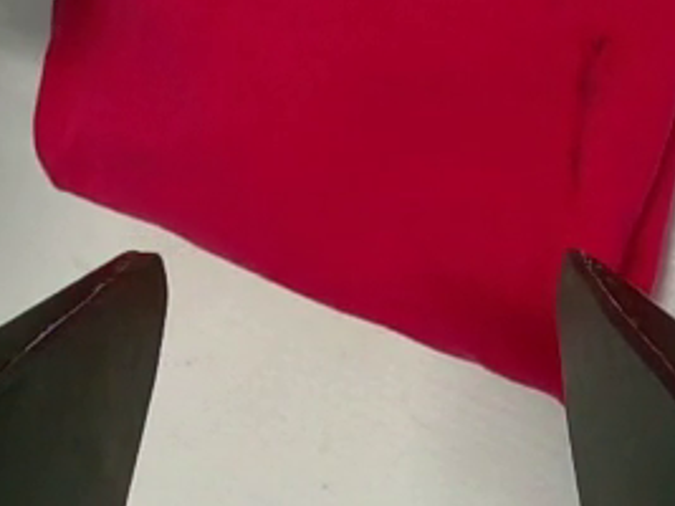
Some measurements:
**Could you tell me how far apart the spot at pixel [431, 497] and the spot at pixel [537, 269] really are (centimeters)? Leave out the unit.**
8.3

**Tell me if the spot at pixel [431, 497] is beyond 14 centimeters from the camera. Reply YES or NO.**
YES

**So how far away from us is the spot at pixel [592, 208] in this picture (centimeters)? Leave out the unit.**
23.7

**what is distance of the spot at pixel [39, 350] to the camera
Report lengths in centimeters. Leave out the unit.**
10.4

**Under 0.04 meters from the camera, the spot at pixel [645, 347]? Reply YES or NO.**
NO

